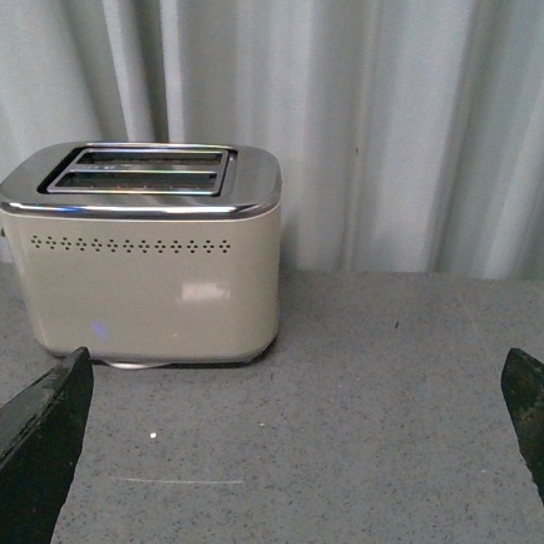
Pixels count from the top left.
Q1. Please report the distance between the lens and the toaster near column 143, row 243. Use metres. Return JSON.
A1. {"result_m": 0.416}

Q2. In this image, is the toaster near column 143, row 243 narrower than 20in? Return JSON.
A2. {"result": true}

